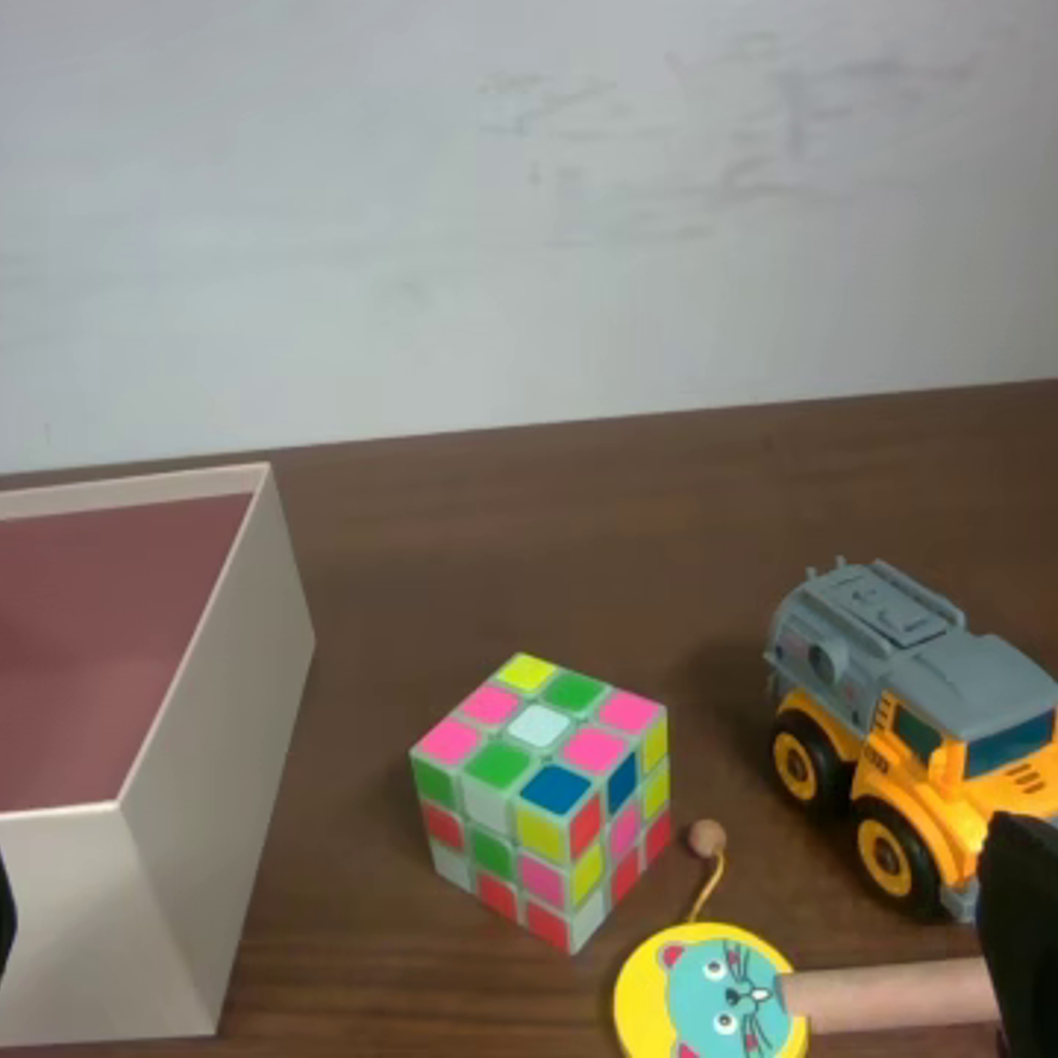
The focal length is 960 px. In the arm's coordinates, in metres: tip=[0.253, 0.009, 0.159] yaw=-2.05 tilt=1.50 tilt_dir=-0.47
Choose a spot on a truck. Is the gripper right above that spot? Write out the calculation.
Truck: at (924, 747)
Spot straight below the gripper: below the picture
Error right in the picture ≈ 0.112 m
Error up in the picture ≈ 0.135 m
Picture right, in the arm's axes = (cos(yaw), sin(yaw)) = (cos(-2.05), sin(-2.05)) = (-0.461, -0.887)
Picture up, in the arm's axes = (-sin(yaw), cos(yaw)) = (0.887, -0.461)
Move = error right × picture right + error up × picture up = 0.112 × (-0.461, -0.887) + 0.135 × (0.887, -0.461) = (0.068, -0.162) m
Goal = tip + move = (0.253, 0.009) + (0.068, -0.162) = (0.321, -0.153) m
Length of the move = √(0.068² + (-0.162)²) = 0.176 m
Lined up (within 0.02 m)? 0.176 ≥ 0.02, so no
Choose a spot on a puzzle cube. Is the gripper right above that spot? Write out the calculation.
Puzzle cube: at (539, 765)
Spot straight below the gripper: below the picture
Error right in the picture ≈ 0.005 m
Error up in the picture ≈ 0.138 m
Picture right, in the arm's axes = (cos(yaw), sin(yaw)) = (cos(-2.05), sin(-2.05)) = (-0.461, -0.887)
Picture up, in the arm's axes = (-sin(yaw), cos(yaw)) = (0.887, -0.461)
Move = error right × picture right + error up × picture up = 0.005 × (-0.461, -0.887) + 0.138 × (0.887, -0.461) = (0.120, -0.068) m
Goal = tip + move = (0.253, 0.009) + (0.120, -0.068) = (0.373, -0.059) m
Length of the move = √(0.120² + (-0.068)²) = 0.138 m
Lined up (within 0.02 m)? 0.138 ≥ 0.02, so no
